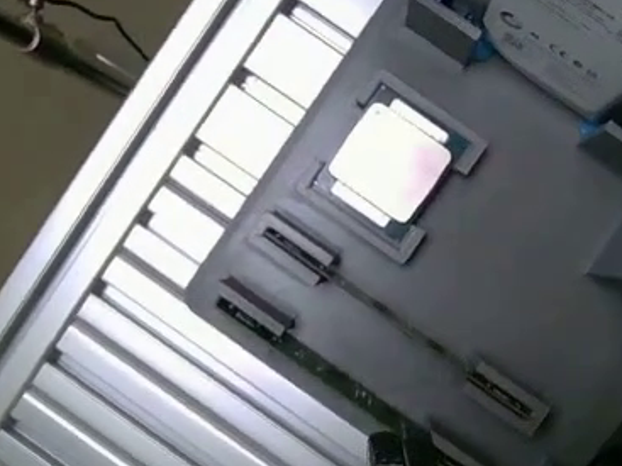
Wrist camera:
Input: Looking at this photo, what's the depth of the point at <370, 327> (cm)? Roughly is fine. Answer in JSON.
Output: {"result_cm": 30}
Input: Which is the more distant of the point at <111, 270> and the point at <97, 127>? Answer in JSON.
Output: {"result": "point at <97, 127>"}
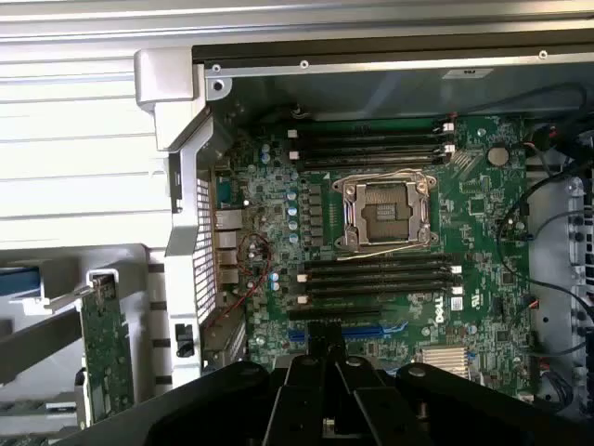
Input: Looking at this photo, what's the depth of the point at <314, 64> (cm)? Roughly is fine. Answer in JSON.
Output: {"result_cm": 21}
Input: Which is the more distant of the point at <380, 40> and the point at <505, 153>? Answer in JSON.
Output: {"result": "point at <505, 153>"}
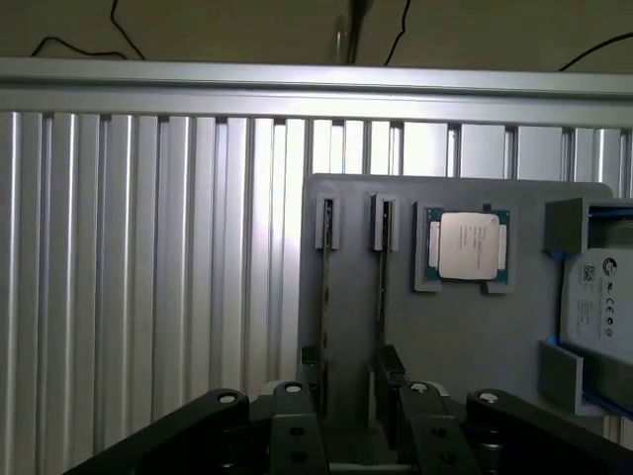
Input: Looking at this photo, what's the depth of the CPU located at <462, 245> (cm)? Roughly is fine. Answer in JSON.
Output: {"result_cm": 24}
